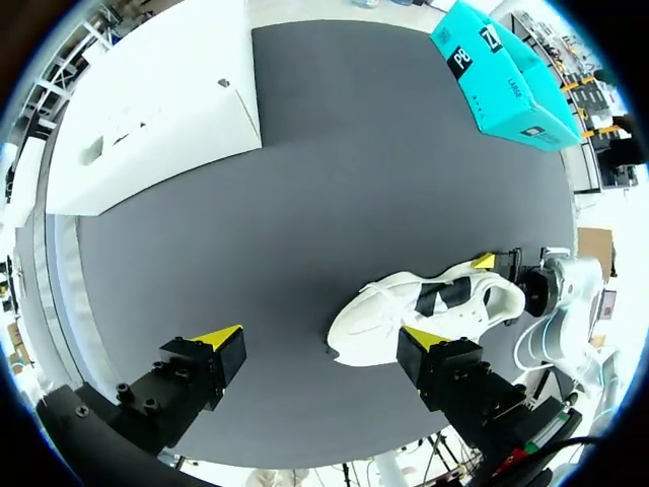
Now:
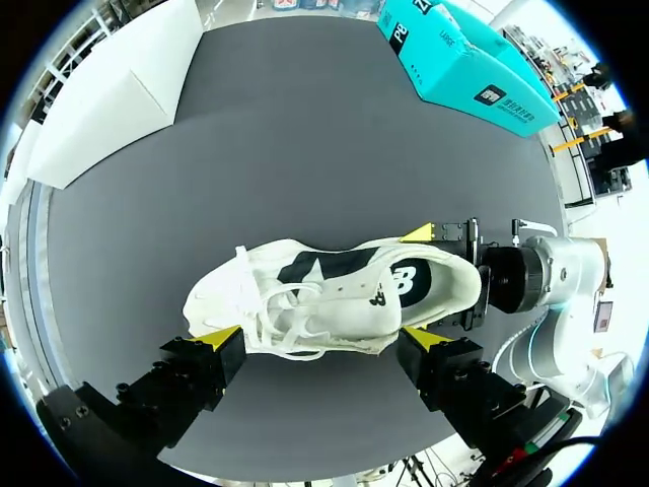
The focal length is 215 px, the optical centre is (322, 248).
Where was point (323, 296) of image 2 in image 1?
[448, 321]
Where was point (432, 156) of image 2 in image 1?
[489, 189]
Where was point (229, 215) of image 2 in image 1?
[348, 251]
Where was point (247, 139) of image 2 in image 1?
[355, 175]
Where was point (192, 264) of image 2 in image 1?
[312, 297]
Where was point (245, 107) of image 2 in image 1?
[344, 136]
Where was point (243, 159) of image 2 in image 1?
[355, 197]
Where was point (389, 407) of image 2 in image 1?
hidden
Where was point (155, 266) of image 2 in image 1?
[267, 301]
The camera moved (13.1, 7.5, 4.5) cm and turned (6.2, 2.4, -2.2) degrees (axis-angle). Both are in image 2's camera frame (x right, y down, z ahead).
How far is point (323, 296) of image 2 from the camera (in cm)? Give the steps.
Match in image 1: (448, 321)
Lens distortion: too large to triangulate
Estimated depth ≈ 15.7 cm
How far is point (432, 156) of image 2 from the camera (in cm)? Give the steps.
Match in image 1: (489, 189)
Lens distortion: too large to triangulate
Estimated depth ≈ 27.2 cm
